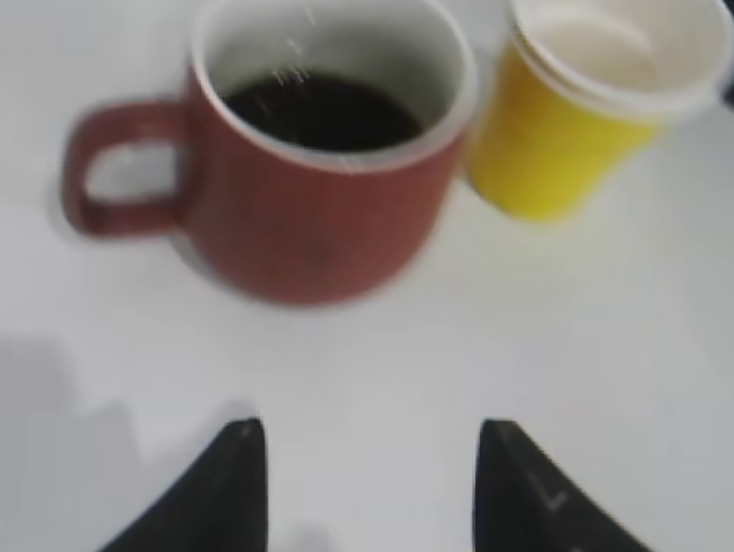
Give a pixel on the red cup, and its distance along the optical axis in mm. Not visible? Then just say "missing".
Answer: (293, 156), 181 millimetres
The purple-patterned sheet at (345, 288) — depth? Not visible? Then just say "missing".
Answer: missing
